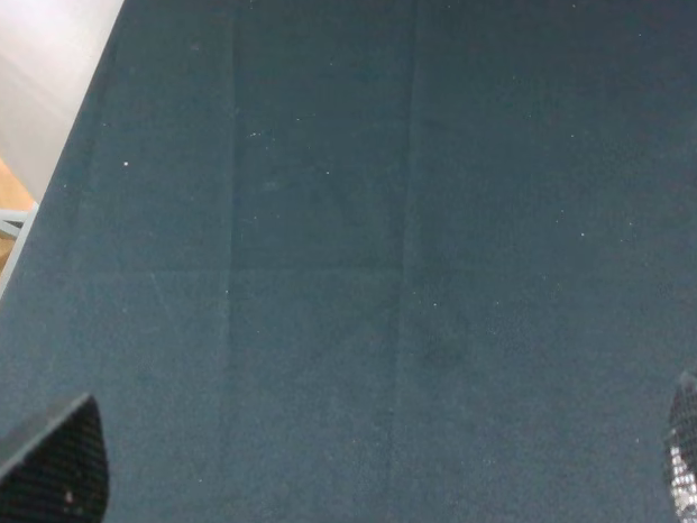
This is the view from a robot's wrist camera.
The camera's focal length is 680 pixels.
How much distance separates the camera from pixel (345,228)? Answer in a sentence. Along the camera's viewing axis, pixel (345,228) is 40.0 cm out.
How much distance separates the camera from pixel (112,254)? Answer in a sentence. Along the camera's viewing axis, pixel (112,254) is 39.8 cm out.
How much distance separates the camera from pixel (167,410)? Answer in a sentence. Along the camera's viewing axis, pixel (167,410) is 35.0 cm out.
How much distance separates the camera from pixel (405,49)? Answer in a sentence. Along the camera's viewing axis, pixel (405,49) is 47.2 cm out.
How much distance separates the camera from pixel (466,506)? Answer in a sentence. Along the camera's viewing axis, pixel (466,506) is 31.9 cm out.
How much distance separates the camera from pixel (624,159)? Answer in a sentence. Along the camera's viewing axis, pixel (624,159) is 41.6 cm out.
